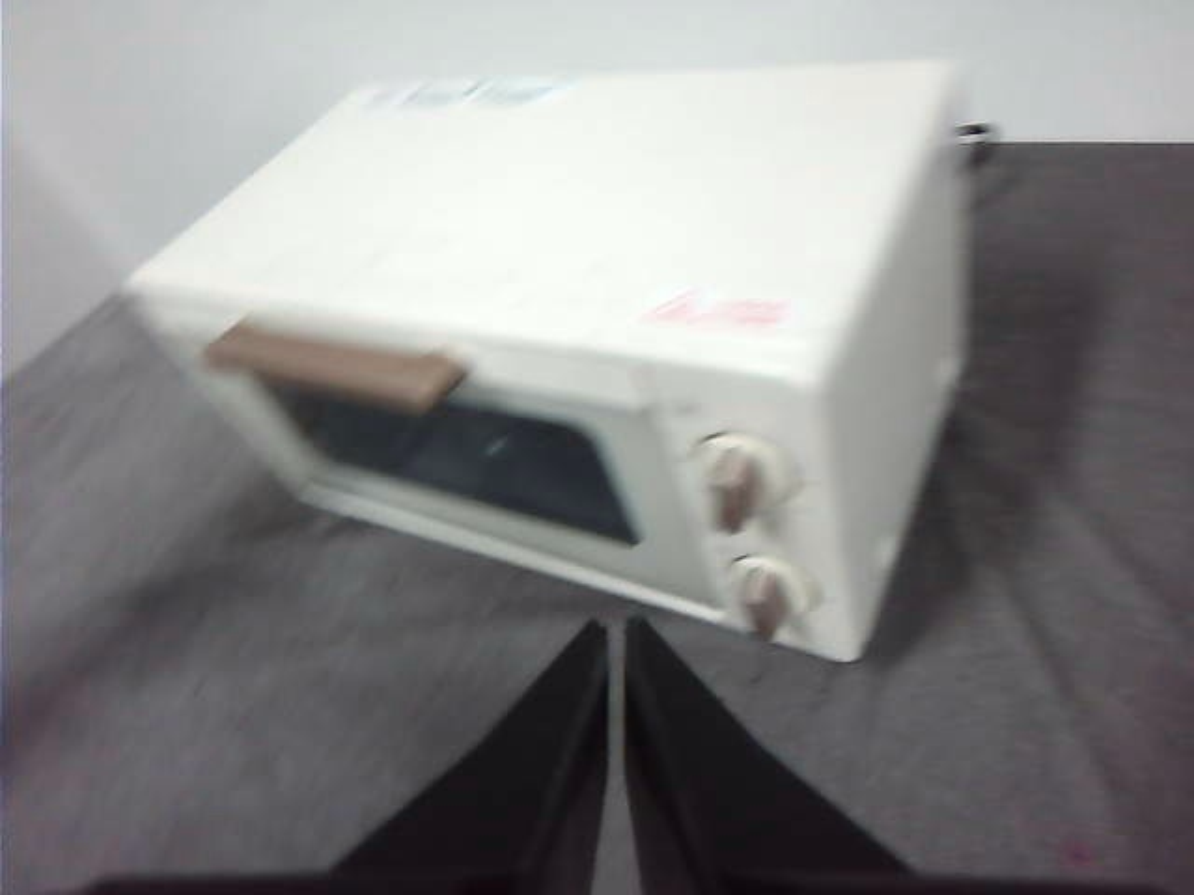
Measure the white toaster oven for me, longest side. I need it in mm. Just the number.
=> 385
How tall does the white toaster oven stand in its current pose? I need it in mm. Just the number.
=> 206
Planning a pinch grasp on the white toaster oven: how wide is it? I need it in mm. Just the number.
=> 265
